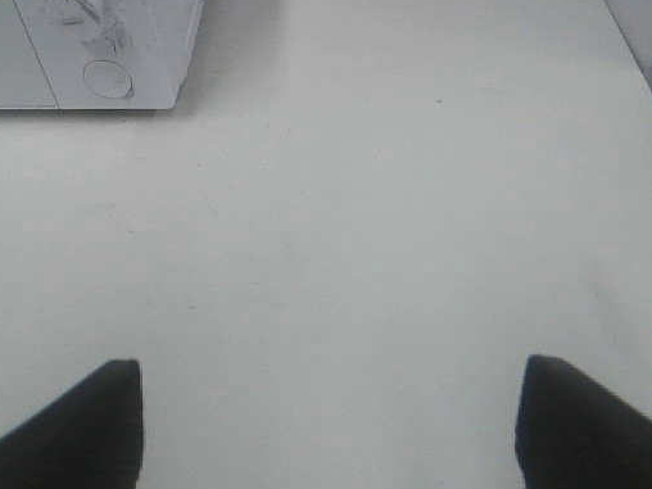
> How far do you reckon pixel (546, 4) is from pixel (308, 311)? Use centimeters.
Straight line: 43.0 cm.
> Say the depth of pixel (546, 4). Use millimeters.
It's 641 mm away.
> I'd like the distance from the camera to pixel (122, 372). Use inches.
It's 4.3 in away.
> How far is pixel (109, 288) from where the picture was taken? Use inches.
Around 16.9 in.
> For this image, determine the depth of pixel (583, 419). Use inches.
Estimated at 3.8 in.
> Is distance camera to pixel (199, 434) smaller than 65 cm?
Yep.
